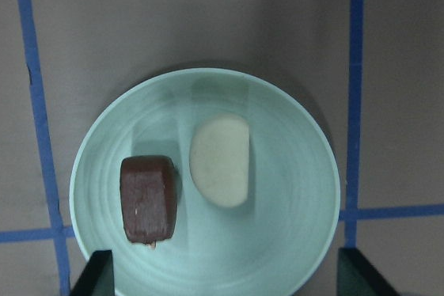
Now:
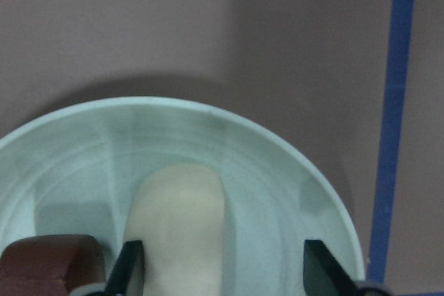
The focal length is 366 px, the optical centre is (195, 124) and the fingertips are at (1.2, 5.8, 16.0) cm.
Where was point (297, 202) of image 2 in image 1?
[296, 138]
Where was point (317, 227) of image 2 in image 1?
[309, 153]
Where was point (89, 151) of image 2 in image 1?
[167, 106]
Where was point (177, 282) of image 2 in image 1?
[221, 176]
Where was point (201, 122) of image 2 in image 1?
[236, 85]
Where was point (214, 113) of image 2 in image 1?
[244, 77]
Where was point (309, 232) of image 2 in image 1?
[304, 158]
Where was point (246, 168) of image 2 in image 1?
[263, 116]
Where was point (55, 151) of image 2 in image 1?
[148, 105]
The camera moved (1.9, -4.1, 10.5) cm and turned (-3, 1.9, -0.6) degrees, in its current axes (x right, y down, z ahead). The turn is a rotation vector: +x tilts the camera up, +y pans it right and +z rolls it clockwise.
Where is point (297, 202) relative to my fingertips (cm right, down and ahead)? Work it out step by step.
Match in image 1: (296, 138)
Lens distortion: small
Without the rotation = (296, 138) rotated by (3, -1.9, 0.6) degrees = (283, 120)
Disparity in y = 120 - 202 = -82 px
Pixels from centre = 120 - 124 = -4 px
Depth = (focal length * move down - pixels from centre * move ahead) / disparity = (366 * (-4.1) - (-4) * 10.5) / (-82) = (-1500.6 - (-42)) / (-82) = -1458.6 / (-82) = 17.8 cm
Right of the camera = (x - centre x) * depth / focal length = (297 - 195) * 17.8 / 366 = 5.0 cm
Down from the camera = (y - centre y) * depth / focal length = (202 - 124) * 17.8 / 366 = 3.8 cm
Offset = (right, down, depth) - fingertips = (5.0, 3.8, 17.8) - (1.2, 5.8, 16.0) = (3.8, -2.0, 1.8) cm
If I closed now, would that point be between the fingertips? no
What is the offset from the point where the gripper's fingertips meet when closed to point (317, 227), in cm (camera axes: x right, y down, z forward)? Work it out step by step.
Match in image 1: (309, 153)
Lens distortion: small
Without the rotation = (309, 153) rotated by (3, -1.9, 0.6) degrees = (295, 135)
Disparity in y = 135 - 227 = -92 px
Pixels from centre = 135 - 124 = 11 px
Depth = (focal length * move down - pixels from centre * move ahead) / disparity = (366 * (-4.1) - 11 * 10.5) / (-92) = (-1500.6 - 115.5) / (-92) = -1616.1 / (-92) = 17.6 cm
Right of the camera = (x - centre x) * depth / focal length = (317 - 195) * 17.6 / 366 = 5.9 cm
Down from the camera = (y - centre y) * depth / focal length = (227 - 124) * 17.6 / 366 = 5.0 cm
Offset = (right, down, depth) - fingertips = (5.9, 5.0, 17.6) - (1.2, 5.8, 16.0) = (4.7, -0.8, 1.6) cm
If I closed now, would that point be between the fingertips? no
